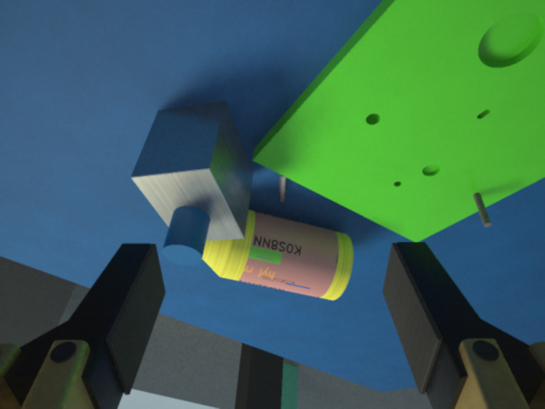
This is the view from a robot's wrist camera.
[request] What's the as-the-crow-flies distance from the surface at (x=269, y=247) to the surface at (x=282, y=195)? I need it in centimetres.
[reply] 5 centimetres.
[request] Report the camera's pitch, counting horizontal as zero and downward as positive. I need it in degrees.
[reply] 38°.
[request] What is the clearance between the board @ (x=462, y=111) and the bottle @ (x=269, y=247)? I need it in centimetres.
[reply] 3 centimetres.
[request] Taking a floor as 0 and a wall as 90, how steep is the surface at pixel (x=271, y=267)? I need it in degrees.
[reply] 34°.
